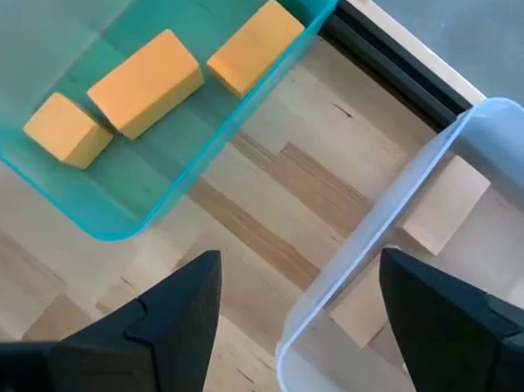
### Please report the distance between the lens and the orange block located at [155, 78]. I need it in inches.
about 8.5 inches

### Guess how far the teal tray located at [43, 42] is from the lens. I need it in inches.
about 8.9 inches

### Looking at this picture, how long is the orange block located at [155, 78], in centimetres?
about 6.1 centimetres

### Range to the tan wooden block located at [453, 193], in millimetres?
about 239 millimetres

